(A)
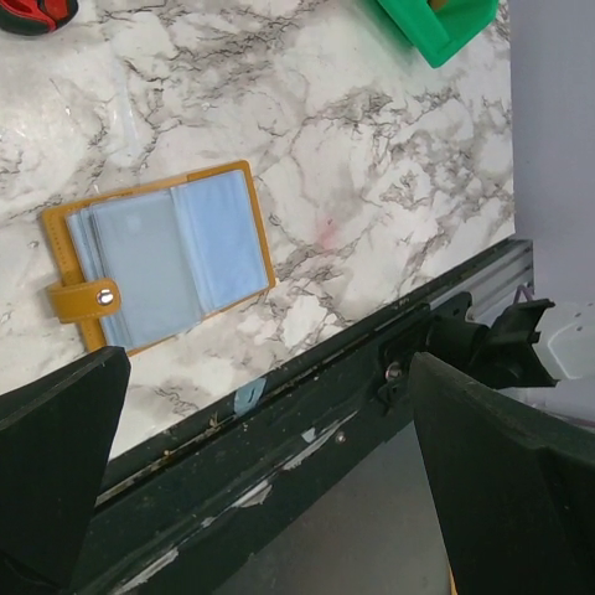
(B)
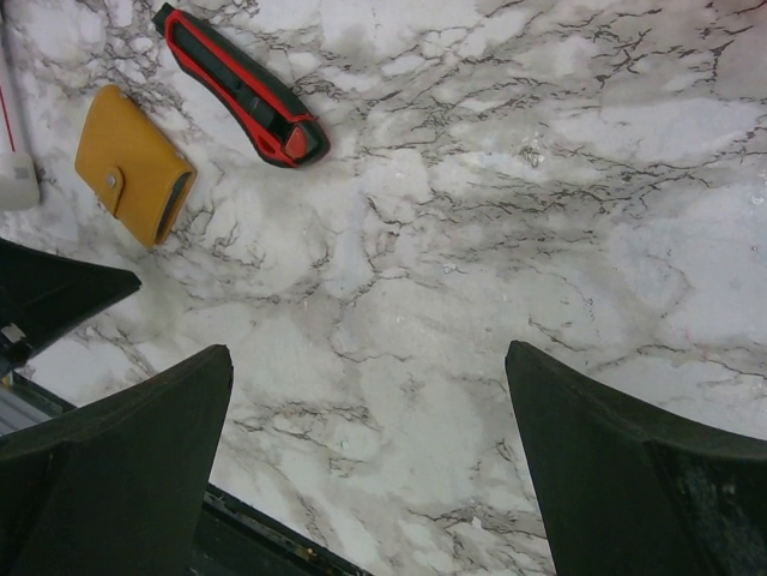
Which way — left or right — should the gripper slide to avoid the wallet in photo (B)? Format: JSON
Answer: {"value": "right"}
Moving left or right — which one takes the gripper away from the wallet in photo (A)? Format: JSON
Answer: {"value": "right"}
